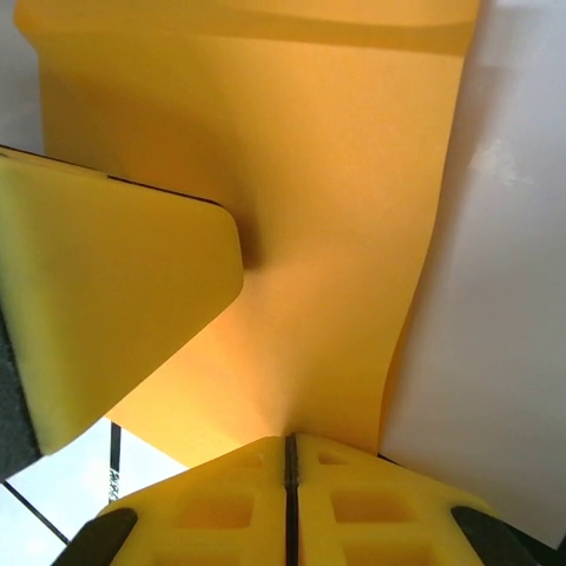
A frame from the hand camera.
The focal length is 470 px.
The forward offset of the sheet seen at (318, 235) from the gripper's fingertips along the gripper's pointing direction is 0.6 centimetres.
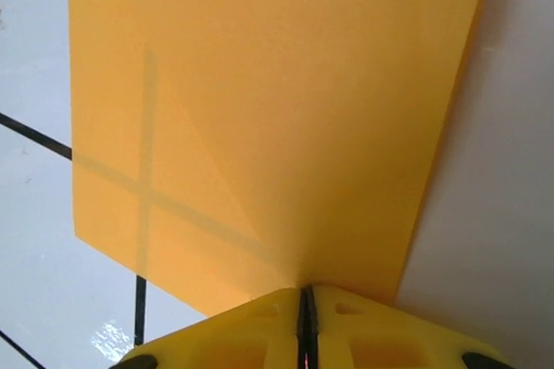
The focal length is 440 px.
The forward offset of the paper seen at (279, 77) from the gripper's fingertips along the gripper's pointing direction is 1.3 centimetres.
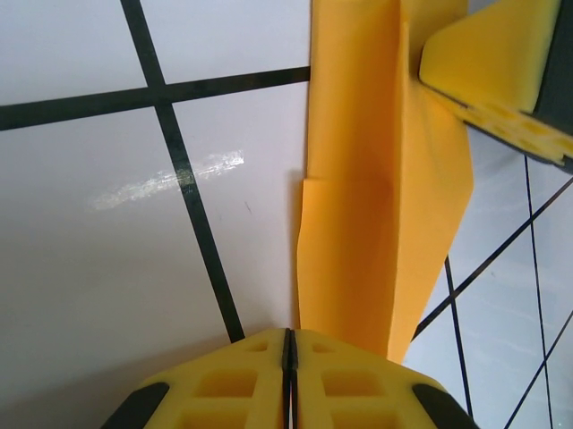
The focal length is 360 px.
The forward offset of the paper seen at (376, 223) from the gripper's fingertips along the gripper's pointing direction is 3.2 centimetres.
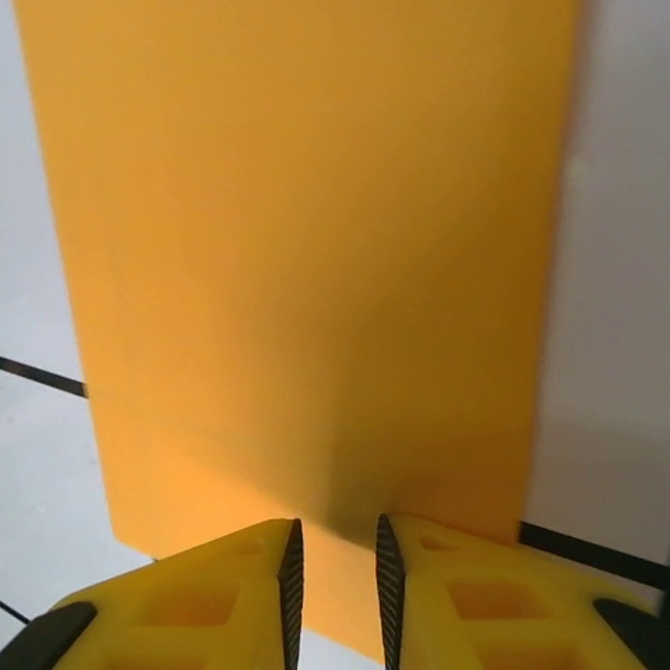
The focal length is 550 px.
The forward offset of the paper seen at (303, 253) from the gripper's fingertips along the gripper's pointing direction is 1.2 centimetres.
